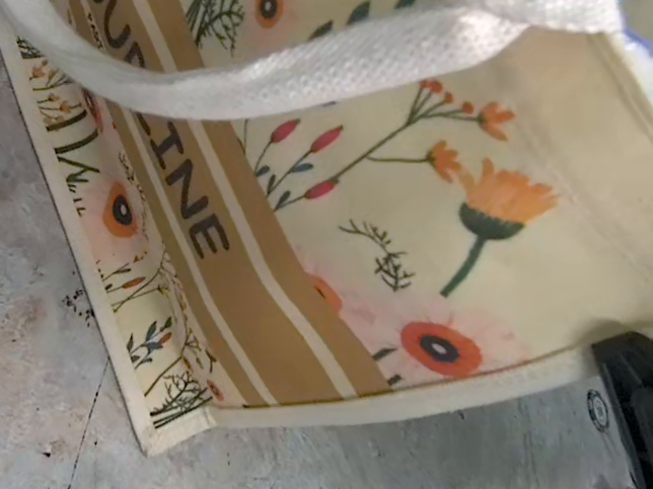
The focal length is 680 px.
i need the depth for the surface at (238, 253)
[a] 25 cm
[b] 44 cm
[a]
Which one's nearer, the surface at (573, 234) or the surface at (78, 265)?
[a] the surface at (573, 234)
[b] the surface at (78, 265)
[a]
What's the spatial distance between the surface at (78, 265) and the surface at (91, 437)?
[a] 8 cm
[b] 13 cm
[a]
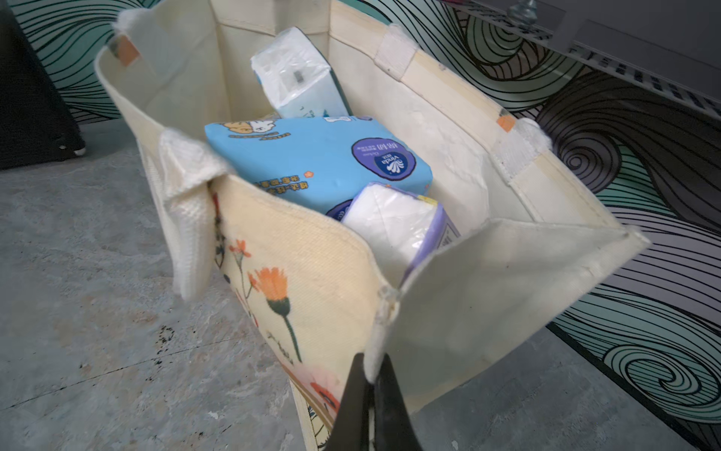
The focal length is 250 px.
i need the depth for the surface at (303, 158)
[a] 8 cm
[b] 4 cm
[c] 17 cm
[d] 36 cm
[c]
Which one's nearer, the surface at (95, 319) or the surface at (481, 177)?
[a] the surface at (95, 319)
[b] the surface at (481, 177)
[b]
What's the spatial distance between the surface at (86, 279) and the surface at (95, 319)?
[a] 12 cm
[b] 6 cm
[b]
